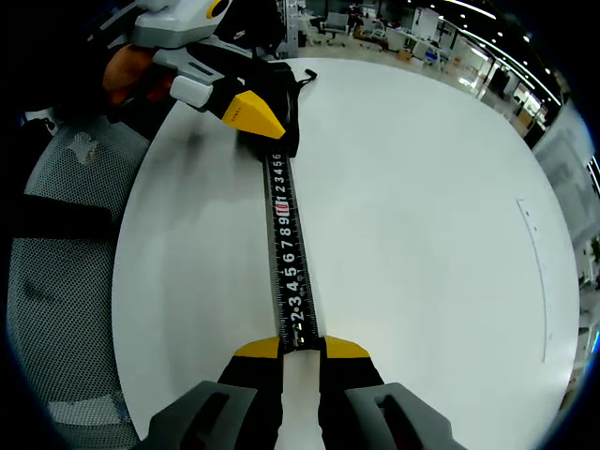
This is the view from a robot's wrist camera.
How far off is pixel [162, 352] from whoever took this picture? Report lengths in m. 0.113 m
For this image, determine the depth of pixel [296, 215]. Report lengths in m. 0.150 m
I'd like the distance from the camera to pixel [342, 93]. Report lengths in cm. 23.0 cm
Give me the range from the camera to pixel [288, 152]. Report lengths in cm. 17.8 cm
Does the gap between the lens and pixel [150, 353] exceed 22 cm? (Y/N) N
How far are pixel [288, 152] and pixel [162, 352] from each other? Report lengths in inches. 8.4 in
